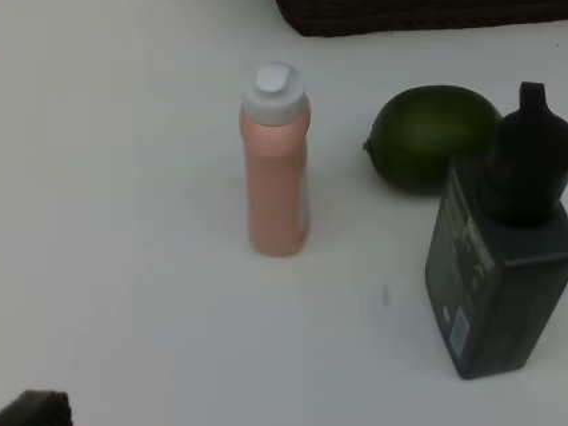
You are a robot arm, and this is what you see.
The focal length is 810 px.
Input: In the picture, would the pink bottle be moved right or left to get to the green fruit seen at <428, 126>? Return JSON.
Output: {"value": "right"}
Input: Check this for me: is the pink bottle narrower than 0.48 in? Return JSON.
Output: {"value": false}
